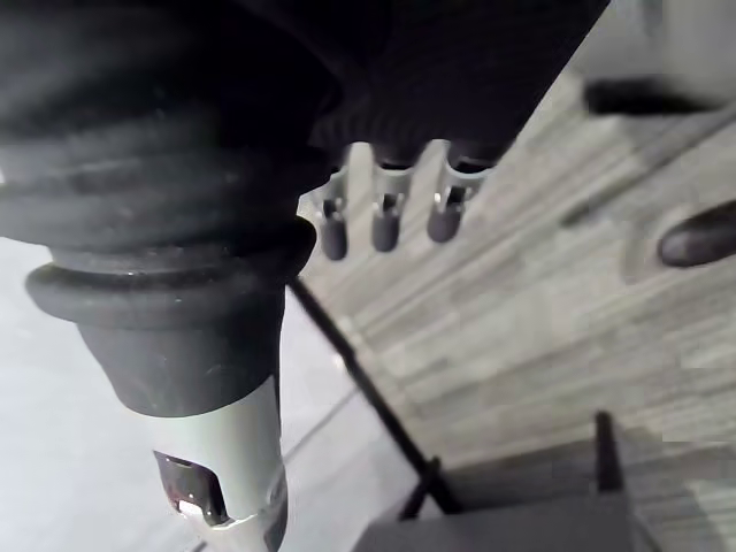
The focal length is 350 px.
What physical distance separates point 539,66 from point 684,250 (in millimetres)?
547

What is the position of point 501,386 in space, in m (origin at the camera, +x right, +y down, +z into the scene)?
(0.277, 0.189, 0.679)

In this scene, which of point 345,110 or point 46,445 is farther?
point 46,445

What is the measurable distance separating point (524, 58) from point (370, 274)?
67.5 cm

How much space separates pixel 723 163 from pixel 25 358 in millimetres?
947

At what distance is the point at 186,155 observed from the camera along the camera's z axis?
4.2 cm

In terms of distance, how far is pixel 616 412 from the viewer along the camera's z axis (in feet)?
1.907

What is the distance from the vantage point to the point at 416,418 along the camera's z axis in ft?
2.724

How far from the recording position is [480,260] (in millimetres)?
609

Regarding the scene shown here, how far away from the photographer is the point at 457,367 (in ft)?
2.357

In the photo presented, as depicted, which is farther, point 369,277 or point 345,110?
point 369,277

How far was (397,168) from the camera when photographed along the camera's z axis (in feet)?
0.440

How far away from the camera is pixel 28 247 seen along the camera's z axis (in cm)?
55.2

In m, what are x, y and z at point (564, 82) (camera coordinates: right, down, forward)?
(0.270, -0.276, 0.458)

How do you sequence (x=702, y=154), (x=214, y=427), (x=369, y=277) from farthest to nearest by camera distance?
(x=369, y=277) → (x=702, y=154) → (x=214, y=427)

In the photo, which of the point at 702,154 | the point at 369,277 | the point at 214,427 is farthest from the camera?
the point at 369,277

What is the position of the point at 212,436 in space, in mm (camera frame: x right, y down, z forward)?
(-28, 27, 65)

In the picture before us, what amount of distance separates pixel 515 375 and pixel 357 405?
0.346 meters

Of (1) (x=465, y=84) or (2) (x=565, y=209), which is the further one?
(2) (x=565, y=209)

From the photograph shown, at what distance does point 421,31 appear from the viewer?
0.061 metres

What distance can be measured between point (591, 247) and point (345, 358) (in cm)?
55.1

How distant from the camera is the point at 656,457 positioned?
57.3cm

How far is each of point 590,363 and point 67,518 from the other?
0.788 metres
